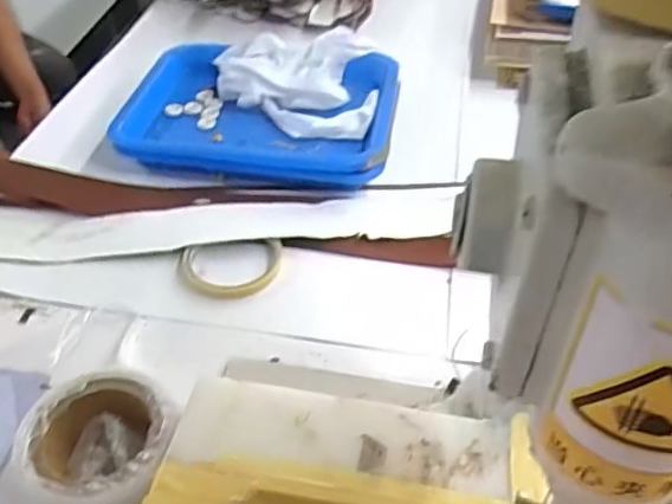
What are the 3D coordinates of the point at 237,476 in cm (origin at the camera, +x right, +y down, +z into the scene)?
(-5.8, 13.1, 38.7)

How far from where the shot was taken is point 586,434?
216 millimetres

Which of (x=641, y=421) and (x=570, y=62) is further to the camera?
(x=570, y=62)

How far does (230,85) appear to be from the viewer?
2.412 feet

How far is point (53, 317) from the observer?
548mm

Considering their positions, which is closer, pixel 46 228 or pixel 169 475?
pixel 169 475

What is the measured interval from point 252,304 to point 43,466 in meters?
0.204

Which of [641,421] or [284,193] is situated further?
[284,193]

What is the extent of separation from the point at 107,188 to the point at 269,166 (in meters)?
0.162

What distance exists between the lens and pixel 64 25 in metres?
1.905

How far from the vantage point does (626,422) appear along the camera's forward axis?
0.653 ft

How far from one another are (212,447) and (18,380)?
19.6 cm

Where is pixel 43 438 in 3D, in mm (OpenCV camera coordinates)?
(-187, 119, 423)

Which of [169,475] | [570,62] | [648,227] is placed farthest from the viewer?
[169,475]

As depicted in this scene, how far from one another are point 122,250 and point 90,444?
0.202m

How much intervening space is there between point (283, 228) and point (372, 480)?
282 millimetres

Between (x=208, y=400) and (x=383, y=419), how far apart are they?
0.113 metres

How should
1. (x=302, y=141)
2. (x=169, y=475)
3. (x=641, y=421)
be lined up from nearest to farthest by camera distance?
(x=641, y=421) < (x=169, y=475) < (x=302, y=141)

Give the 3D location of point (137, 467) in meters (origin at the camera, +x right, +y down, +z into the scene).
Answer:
(-0.122, 0.132, 0.407)

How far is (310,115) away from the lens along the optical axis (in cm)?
70.9

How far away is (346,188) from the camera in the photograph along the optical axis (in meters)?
0.662

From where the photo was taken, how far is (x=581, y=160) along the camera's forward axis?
16.4 cm

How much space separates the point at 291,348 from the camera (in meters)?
0.532
